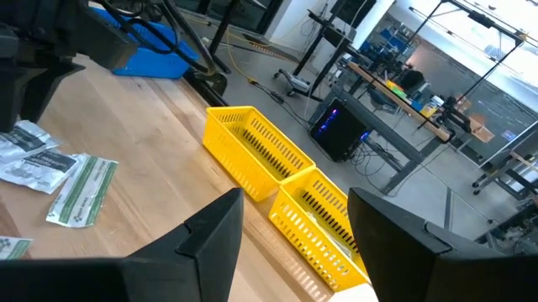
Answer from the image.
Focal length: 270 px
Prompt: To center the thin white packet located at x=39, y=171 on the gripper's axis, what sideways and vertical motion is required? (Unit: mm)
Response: 224 mm to the left, 48 mm down

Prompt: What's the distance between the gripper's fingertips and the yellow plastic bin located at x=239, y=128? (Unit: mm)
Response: 370 mm

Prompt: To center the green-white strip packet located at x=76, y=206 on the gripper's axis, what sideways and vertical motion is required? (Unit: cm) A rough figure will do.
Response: 19 cm to the left, 8 cm down

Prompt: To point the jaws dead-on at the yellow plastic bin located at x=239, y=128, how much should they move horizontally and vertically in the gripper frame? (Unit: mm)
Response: 70 mm to the left, 73 mm down

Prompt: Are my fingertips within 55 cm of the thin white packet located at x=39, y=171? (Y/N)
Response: Y

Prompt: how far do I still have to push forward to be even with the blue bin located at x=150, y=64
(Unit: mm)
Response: 378 mm

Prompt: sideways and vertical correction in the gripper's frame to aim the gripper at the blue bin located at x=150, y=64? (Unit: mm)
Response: 218 mm to the left, 33 mm up

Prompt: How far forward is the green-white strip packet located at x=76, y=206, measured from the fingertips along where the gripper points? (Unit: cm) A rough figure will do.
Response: 11 cm

